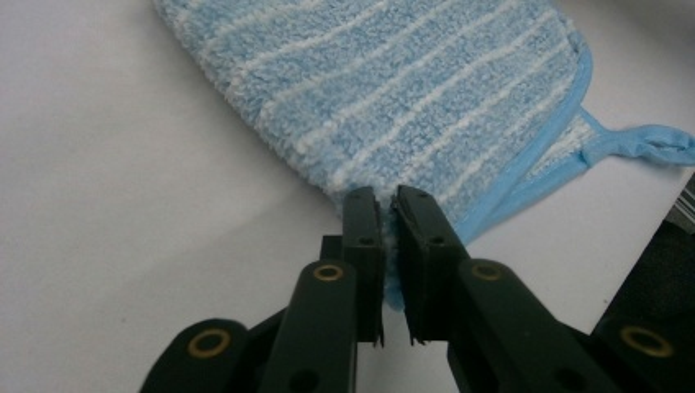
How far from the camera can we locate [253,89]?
0.327ft

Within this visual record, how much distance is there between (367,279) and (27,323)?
9.1 centimetres

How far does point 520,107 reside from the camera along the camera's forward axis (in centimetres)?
14.9

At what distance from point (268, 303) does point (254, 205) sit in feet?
0.10

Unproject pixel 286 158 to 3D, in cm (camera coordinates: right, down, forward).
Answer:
(-1.7, -1.1, 10.0)

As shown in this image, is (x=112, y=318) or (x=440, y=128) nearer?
(x=112, y=318)

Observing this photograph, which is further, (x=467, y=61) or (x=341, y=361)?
(x=467, y=61)

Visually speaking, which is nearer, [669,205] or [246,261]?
[246,261]

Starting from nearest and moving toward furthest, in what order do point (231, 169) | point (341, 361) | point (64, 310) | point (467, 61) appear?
point (341, 361)
point (64, 310)
point (231, 169)
point (467, 61)

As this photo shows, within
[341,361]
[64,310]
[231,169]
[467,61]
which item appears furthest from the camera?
[467,61]

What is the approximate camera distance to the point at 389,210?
0.10 meters

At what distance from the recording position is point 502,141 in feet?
0.46

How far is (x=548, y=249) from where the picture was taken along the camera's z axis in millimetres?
132

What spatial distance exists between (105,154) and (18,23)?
60mm

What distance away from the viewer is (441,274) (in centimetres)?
7.3

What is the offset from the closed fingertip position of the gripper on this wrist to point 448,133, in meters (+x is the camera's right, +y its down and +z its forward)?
(0.024, -0.029, 0.007)

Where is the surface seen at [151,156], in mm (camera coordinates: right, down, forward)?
(-64, -13, 114)

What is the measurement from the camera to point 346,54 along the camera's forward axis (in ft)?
0.40

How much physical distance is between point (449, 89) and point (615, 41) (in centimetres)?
12.9

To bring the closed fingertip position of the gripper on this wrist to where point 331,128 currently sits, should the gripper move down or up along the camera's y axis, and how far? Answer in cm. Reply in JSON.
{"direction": "up", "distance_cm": 2.7}

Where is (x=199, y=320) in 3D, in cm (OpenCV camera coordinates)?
(-4.2, 3.5, 10.0)

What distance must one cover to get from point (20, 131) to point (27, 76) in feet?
0.07

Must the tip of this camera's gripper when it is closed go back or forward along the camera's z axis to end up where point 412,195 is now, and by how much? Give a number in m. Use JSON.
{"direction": "back", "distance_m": 0.023}

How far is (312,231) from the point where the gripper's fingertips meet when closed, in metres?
0.02

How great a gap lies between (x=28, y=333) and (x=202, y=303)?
0.04 metres

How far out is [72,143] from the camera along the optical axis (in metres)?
0.11

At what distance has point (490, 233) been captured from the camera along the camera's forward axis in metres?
0.13
